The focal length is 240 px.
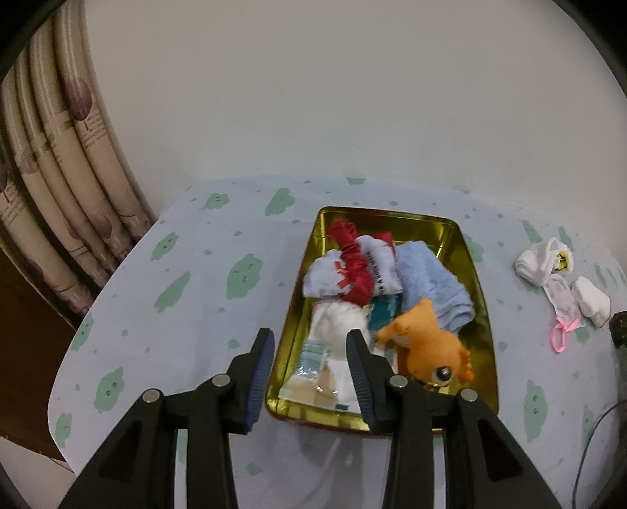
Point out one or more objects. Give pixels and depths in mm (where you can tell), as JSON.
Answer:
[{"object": "white packet", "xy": [325, 352], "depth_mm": 185}, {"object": "orange plush toy", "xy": [423, 345], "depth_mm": 160}, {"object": "blue towel", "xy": [427, 286], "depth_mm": 215}, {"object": "gold tray", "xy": [476, 270]}, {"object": "red-and-white sock", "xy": [353, 270], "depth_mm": 215}]

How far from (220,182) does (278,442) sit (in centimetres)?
47.5

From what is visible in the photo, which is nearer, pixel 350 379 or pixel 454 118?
pixel 350 379

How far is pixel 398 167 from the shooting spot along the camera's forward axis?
0.38m

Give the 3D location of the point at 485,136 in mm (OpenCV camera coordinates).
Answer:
(298, -225, 282)

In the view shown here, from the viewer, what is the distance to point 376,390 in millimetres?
73

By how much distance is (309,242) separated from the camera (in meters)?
0.25

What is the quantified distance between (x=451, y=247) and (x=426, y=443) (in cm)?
26.9

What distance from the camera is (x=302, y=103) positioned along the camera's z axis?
1.097 feet

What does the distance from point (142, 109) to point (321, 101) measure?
1.362 feet

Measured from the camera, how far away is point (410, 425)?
5.4 cm

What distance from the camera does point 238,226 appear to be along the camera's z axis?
0.35m

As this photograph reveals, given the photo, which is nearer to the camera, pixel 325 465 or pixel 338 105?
pixel 325 465

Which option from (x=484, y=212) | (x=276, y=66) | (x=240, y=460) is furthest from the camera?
(x=484, y=212)

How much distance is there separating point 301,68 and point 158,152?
39.5cm

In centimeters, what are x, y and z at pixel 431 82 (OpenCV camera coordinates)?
(18.8, -28.7, 25.2)

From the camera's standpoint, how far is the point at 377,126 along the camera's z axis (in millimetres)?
337

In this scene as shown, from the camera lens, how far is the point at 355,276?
0.675ft
